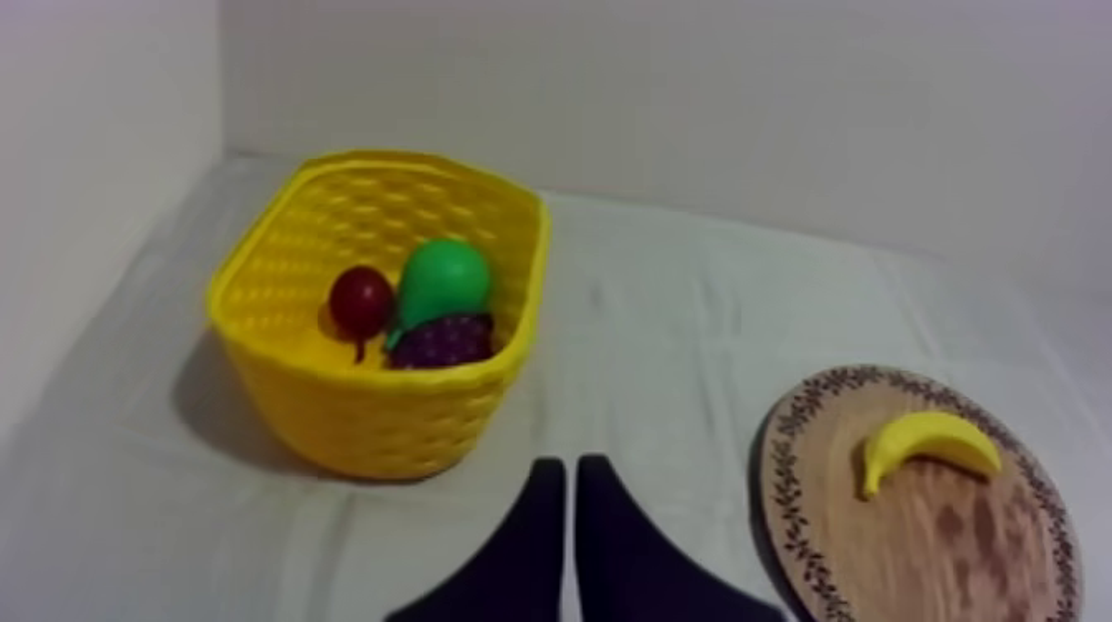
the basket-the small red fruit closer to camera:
basket
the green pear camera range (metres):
0.431
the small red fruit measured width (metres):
0.048
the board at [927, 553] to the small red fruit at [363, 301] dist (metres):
0.426
